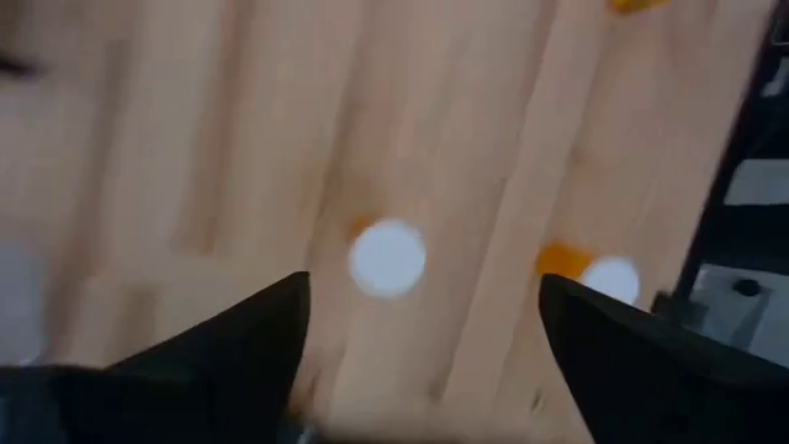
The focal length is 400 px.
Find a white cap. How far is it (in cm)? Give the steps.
Location: (387, 257)
Edges: (359, 287), (417, 229)
Size in the image = √((417 - 359)² + (287 - 229)²) = 82 px
Actual size ≈ 4.8 cm
Depth = focal length × actual size / size in the image = 400 × 4.8 / 82 = 23.4 cm
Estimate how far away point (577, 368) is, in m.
0.090
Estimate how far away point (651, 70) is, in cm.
32.3
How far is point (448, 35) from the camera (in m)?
0.285
